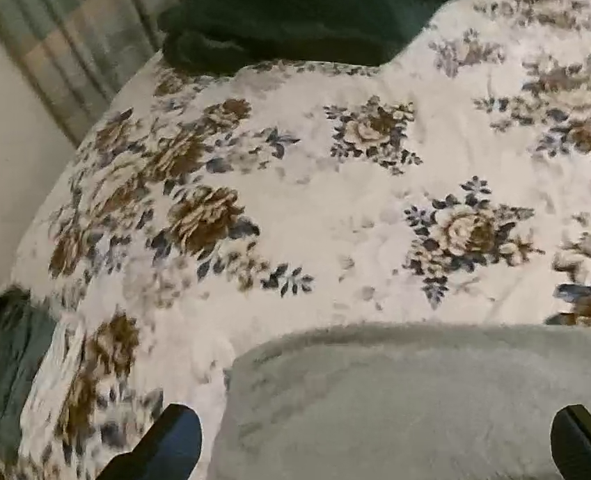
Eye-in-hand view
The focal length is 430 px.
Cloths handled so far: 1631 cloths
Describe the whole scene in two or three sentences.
A cream fabric with brown and dark blue flowers covers what looks like a bed or sofa. A soft grey cloth lies on it near the bottom, between two dark gripper tips, and a dark green item sits at the top. Part of a curtain and a pale wall show at the upper left.

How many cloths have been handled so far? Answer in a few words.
1631 cloths

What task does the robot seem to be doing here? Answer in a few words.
Probably handling or folding a grey cloth

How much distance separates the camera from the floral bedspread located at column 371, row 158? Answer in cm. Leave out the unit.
75.2

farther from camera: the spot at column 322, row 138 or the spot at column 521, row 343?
spot at column 322, row 138

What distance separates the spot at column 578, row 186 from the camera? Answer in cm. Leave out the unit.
59.2

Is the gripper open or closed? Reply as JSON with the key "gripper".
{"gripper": "open"}

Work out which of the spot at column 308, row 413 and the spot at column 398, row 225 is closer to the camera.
spot at column 308, row 413

